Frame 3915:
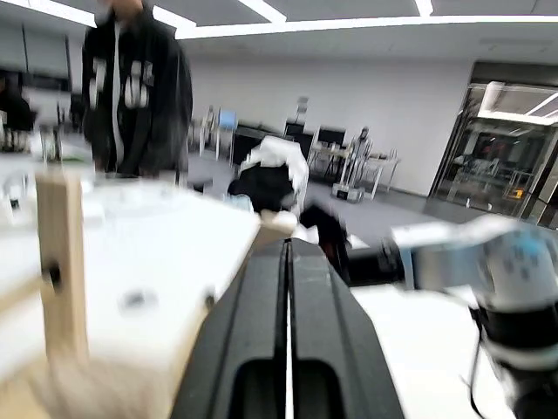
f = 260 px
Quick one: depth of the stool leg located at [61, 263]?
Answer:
242 millimeters
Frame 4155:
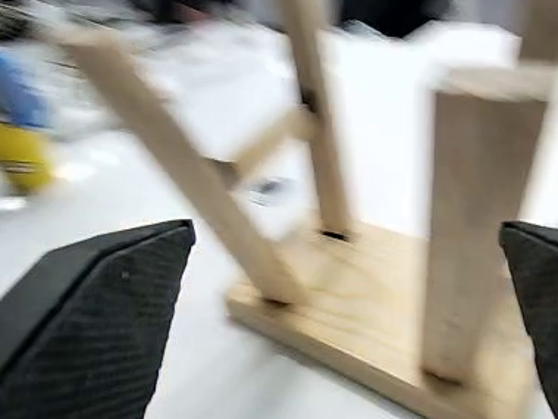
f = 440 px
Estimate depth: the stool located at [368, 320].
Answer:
305 millimeters
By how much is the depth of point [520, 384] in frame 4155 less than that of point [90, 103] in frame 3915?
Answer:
839 millimeters
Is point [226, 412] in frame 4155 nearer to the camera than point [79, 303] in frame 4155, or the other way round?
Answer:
point [79, 303] in frame 4155
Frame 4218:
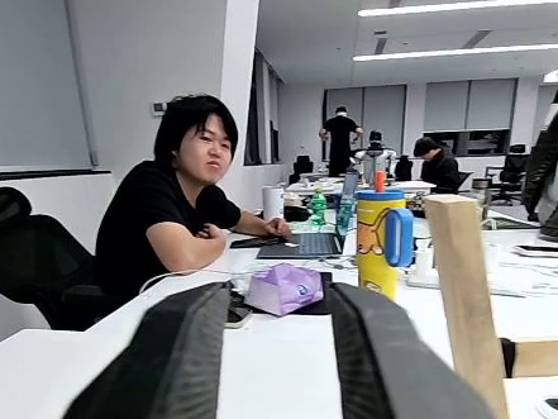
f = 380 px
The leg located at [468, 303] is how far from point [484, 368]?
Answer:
43 millimeters
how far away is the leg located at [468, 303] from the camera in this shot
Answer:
222 millimeters
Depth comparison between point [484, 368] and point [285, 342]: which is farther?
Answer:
point [285, 342]
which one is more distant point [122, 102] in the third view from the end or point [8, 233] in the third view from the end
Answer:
point [122, 102] in the third view from the end
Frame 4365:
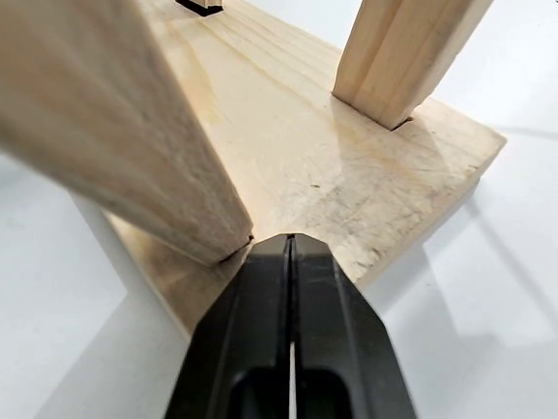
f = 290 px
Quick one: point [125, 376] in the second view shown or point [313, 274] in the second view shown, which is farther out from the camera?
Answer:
point [313, 274] in the second view shown
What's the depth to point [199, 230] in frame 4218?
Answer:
1149 millimeters
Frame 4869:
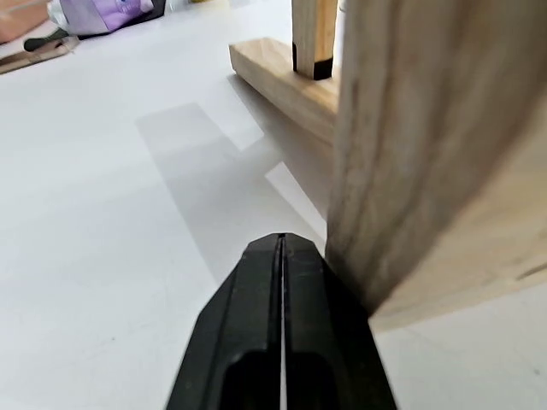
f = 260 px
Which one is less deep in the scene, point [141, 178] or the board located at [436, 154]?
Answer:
the board located at [436, 154]
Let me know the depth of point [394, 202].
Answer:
60 millimeters
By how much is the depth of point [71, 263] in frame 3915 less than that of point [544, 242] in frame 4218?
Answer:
887 millimeters
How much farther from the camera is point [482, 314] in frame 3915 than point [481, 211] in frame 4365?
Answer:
109 millimeters
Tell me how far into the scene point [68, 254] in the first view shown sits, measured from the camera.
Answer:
240 millimeters
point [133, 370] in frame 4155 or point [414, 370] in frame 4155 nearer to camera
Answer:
point [133, 370] in frame 4155
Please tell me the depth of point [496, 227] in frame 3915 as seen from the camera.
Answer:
214 millimeters
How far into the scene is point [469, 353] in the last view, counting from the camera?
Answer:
78 millimeters
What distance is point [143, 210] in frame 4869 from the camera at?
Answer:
141 millimeters
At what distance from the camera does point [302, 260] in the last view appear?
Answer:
78 millimeters
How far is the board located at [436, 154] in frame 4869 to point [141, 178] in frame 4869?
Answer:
159 millimeters
